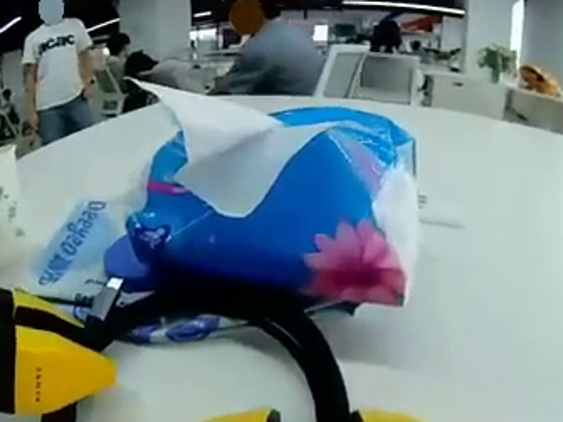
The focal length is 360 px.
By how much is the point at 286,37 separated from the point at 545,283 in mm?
1340

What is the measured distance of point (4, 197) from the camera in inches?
8.16

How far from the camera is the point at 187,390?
130 millimetres

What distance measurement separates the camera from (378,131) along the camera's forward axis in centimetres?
16.1

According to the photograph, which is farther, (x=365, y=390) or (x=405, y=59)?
(x=405, y=59)

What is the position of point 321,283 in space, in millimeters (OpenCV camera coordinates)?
(16, 28, 136)

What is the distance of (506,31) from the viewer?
408.9 cm

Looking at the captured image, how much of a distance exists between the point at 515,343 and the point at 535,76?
3.06 metres

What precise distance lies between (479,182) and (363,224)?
273 millimetres

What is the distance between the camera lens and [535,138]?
569mm

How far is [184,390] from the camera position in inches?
5.13

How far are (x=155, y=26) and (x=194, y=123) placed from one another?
18.868 ft

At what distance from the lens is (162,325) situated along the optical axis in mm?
154

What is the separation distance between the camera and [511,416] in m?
0.10

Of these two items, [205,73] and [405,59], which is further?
[205,73]

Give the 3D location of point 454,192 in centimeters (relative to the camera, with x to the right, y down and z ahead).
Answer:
(16.1, -2.1, 30.8)

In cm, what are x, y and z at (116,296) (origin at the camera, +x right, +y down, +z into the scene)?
(-8.0, 3.9, 15.5)

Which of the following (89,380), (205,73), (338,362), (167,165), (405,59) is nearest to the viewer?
(89,380)

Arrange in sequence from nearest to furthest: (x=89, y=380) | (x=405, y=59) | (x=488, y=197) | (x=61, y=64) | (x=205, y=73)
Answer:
(x=89, y=380), (x=488, y=197), (x=61, y=64), (x=405, y=59), (x=205, y=73)

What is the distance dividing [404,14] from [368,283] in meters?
5.81

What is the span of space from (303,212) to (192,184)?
55 mm

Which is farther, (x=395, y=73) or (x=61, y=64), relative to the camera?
(x=395, y=73)

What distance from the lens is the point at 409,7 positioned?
4629 millimetres
